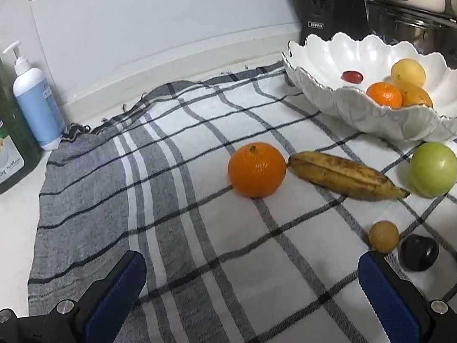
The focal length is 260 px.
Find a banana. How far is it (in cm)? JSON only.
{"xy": [347, 175], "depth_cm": 19.5}
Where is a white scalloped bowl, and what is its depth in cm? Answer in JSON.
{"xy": [338, 61], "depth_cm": 37.8}
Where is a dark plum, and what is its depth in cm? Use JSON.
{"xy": [419, 252], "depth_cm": 14.1}
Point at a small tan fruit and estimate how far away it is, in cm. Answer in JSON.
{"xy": [383, 236], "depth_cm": 15.8}
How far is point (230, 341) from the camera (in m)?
0.132
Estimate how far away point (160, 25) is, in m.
0.383
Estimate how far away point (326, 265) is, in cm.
16.5
